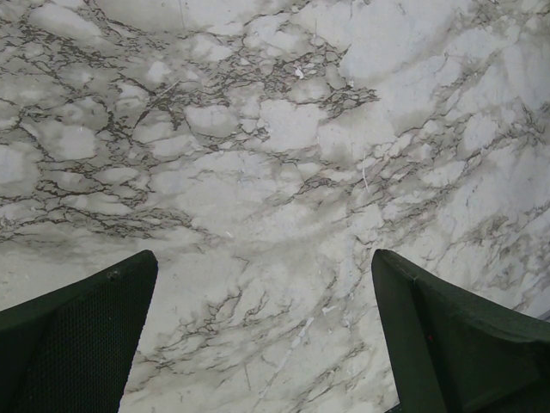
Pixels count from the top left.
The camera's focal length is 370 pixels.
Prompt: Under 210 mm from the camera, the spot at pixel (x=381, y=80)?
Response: No

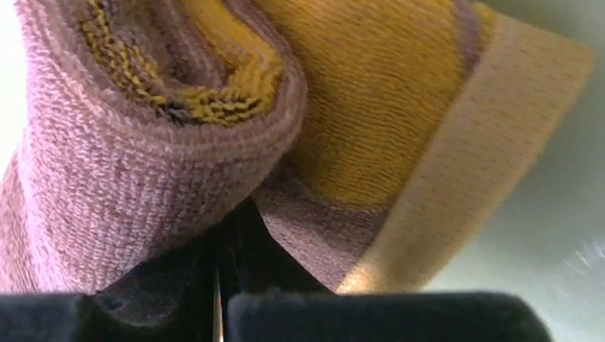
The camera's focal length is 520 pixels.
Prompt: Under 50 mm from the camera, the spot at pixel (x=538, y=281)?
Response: No

